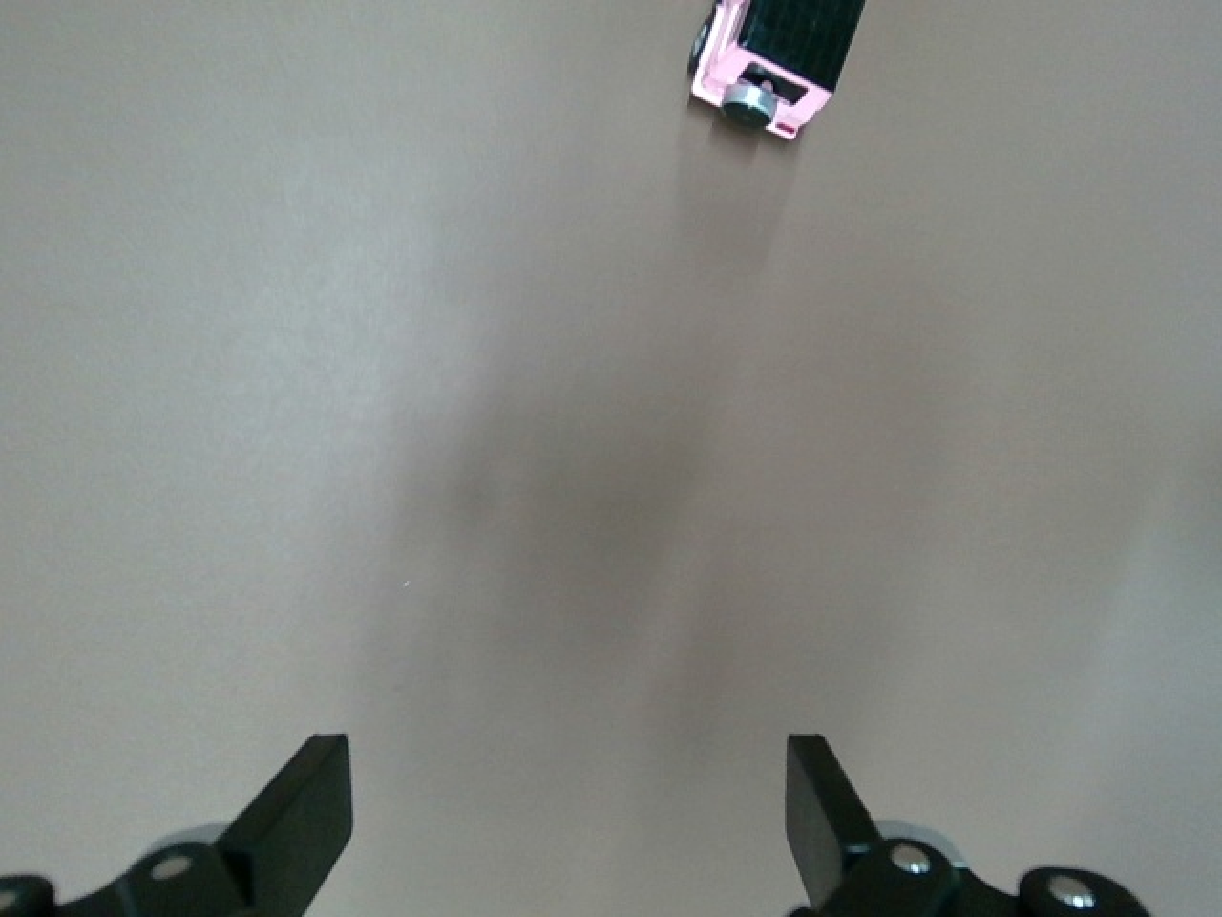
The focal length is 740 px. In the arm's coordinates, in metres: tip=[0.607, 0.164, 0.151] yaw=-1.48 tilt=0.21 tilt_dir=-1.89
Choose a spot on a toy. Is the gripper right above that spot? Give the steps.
Toy: pixel (766, 62)
Going straight down, the gripper lands at: (521, 555)
Offset right in the image ≈ 0.097 m
Offset up in the image ≈ 0.189 m
Image right, in the arm's axes = (cos(yaw), sin(yaw)) = (cos(-1.48), sin(-1.48)) = (0.091, -0.996)
Image up, in the arm's axes = (-sin(yaw), cos(yaw)) = (0.996, 0.091)
Move = offset right × image right + offset up × image up = 0.097 × (0.091, -0.996) + 0.189 × (0.996, 0.091) = (0.197, -0.079) m
Goal = tip + move = (0.607, 0.164) + (0.197, -0.079) = (0.804, 0.085) m
Length of the move = √(0.197² + (-0.079)²) = 0.212 m
Lined up (within 0.02 m)? 0.212 ≥ 0.02, so no
